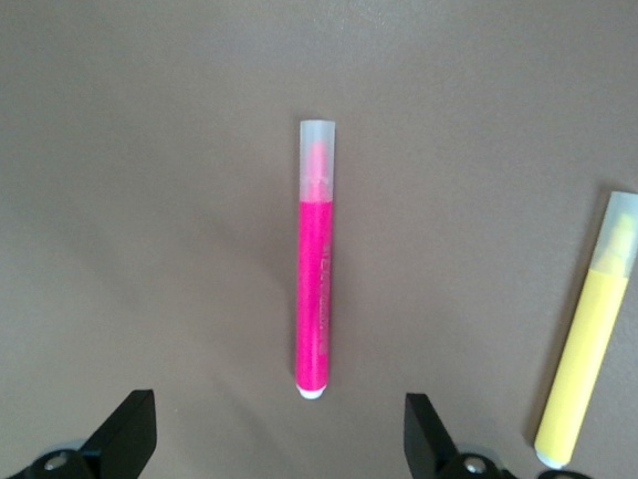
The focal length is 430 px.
Estimate the true distance between the yellow pen located at (592, 350) and point (11, 418). Report lengths in inches.
Answer:
I'd say 12.3 in.
How far is the yellow pen located at (592, 350) from me, looking through this camera in inches?
Answer:
Estimated at 7.5 in.
What distance is point (77, 75) from the camera at in inches?
Answer:
Point (77, 75) sits about 8.0 in away.
